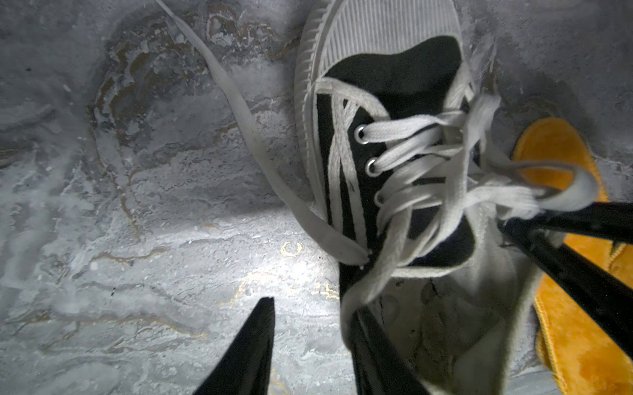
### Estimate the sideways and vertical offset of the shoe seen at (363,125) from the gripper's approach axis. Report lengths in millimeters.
It's 31 millimeters to the right and 60 millimeters up.

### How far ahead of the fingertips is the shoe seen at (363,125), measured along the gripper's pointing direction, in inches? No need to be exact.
About 3 inches along the axis.

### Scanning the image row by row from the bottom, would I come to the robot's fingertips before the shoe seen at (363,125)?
Yes.

